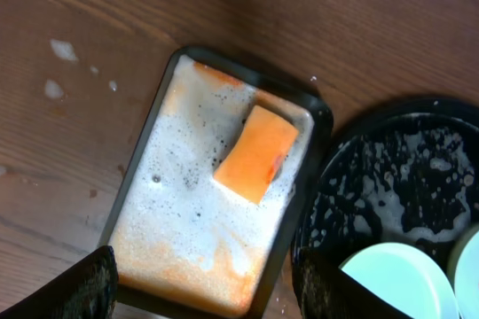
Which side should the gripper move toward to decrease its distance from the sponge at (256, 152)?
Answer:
right
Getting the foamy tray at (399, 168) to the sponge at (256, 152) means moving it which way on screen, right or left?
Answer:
left
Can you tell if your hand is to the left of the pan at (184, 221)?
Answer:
no
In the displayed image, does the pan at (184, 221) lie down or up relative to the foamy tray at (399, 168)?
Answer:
down
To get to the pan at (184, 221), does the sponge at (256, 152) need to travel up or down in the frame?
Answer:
down
